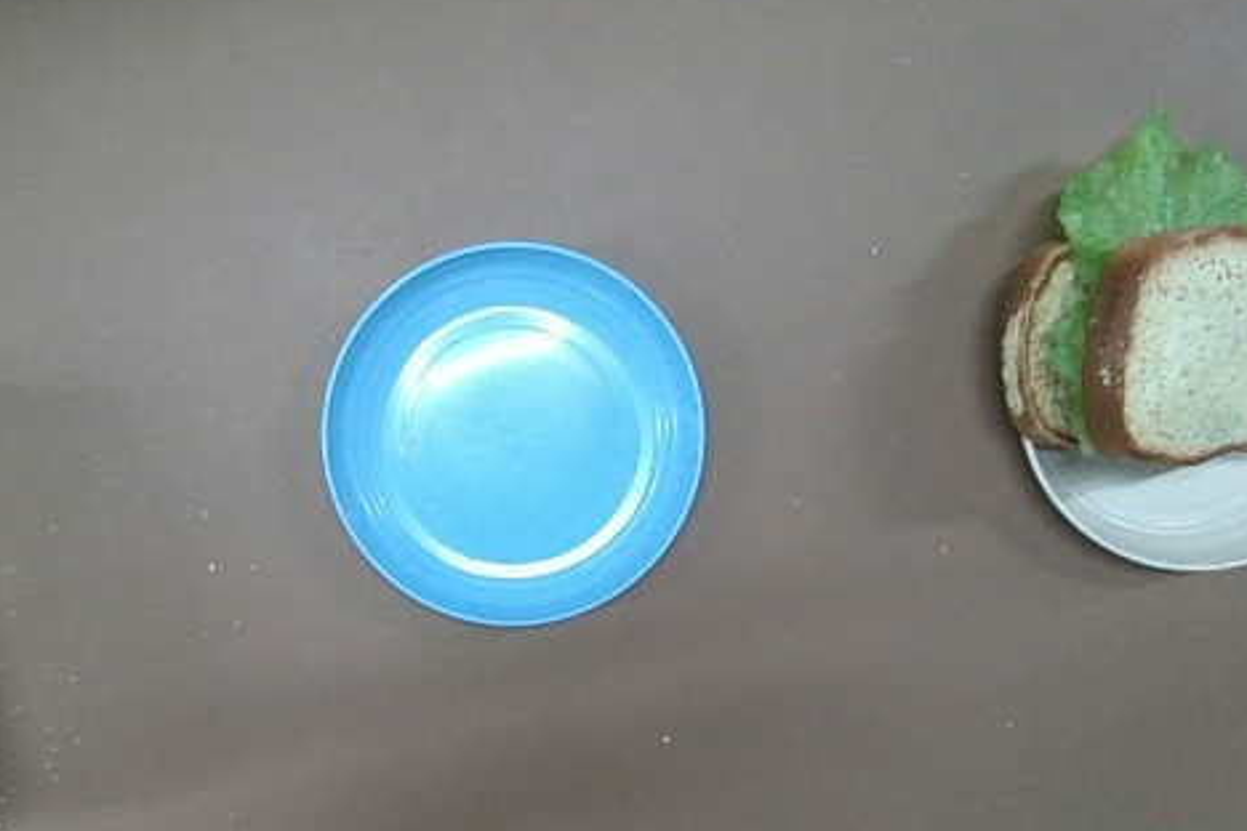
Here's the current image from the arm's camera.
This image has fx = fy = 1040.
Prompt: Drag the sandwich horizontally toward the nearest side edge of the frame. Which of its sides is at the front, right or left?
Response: right

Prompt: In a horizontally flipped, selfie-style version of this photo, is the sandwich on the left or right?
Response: left

